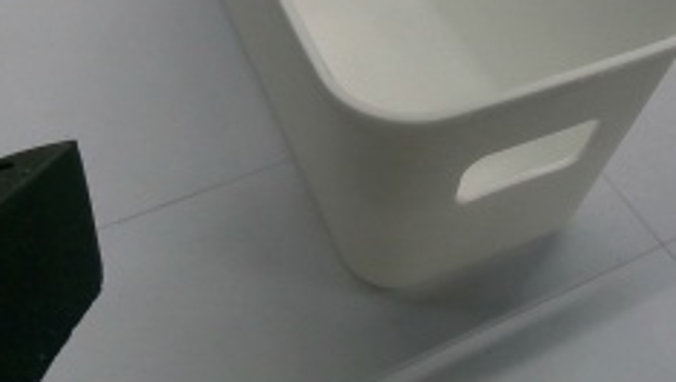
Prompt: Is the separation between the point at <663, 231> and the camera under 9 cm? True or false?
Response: False.

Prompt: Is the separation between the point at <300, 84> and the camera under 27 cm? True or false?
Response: True.

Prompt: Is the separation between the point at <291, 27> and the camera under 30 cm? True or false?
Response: True.

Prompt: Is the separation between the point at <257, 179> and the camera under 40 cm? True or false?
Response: True.

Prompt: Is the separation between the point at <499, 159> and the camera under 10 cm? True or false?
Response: False.

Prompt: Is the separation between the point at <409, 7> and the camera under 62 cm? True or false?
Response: True.

